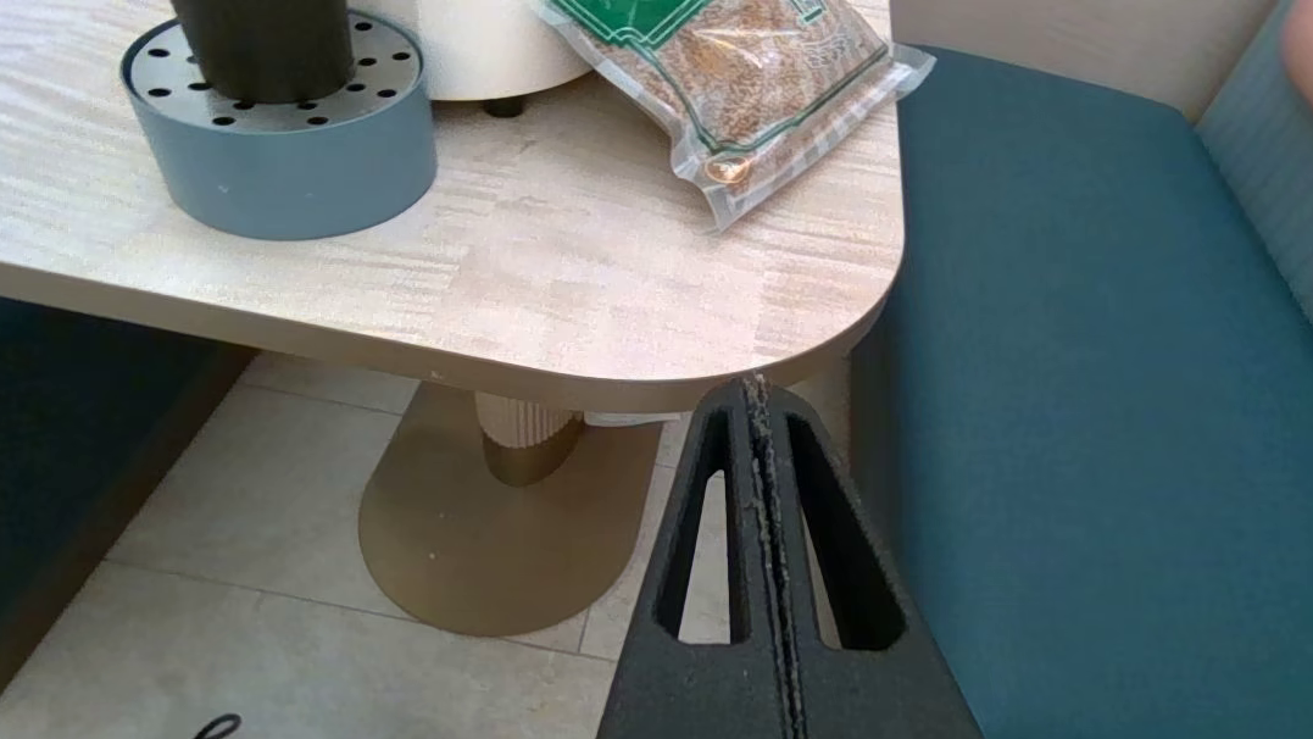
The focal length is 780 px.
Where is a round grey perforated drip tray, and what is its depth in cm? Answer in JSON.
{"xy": [310, 168], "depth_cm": 31.4}
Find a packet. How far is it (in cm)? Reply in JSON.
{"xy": [758, 74], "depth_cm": 37.4}
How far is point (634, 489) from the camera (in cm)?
110.9
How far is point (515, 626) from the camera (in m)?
0.963
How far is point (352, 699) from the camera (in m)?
0.894
